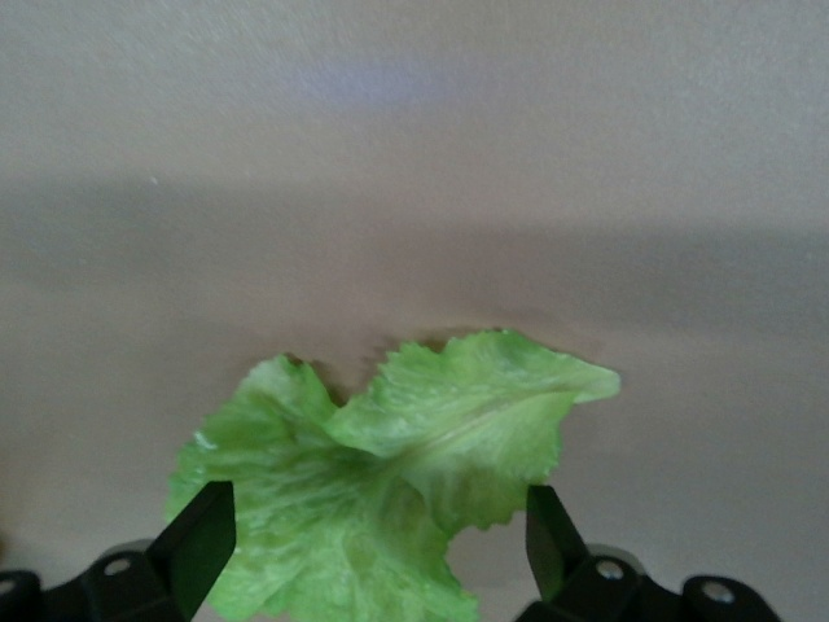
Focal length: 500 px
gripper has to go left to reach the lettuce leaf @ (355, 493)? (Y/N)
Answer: Y
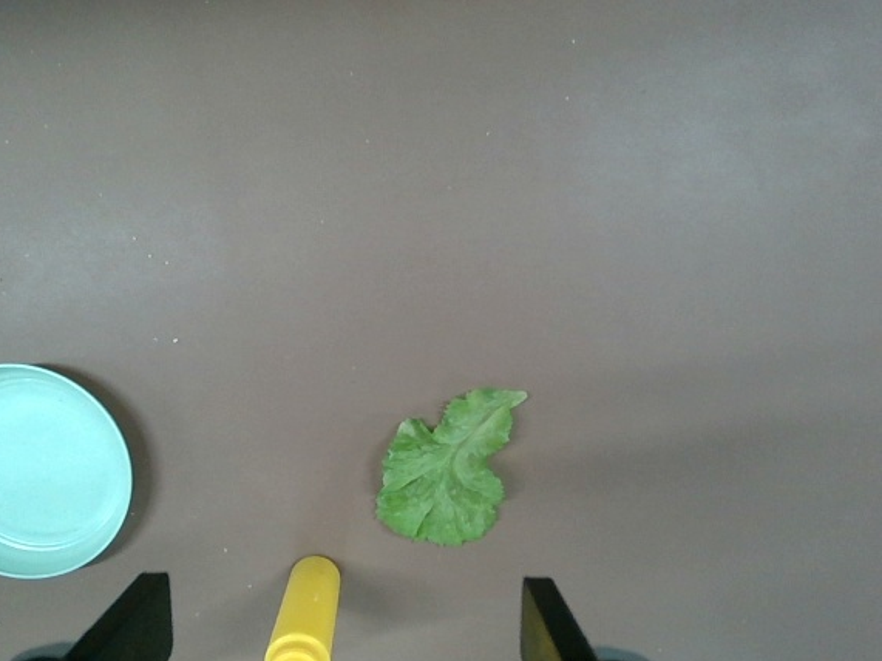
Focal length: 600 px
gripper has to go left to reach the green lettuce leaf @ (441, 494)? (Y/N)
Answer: N
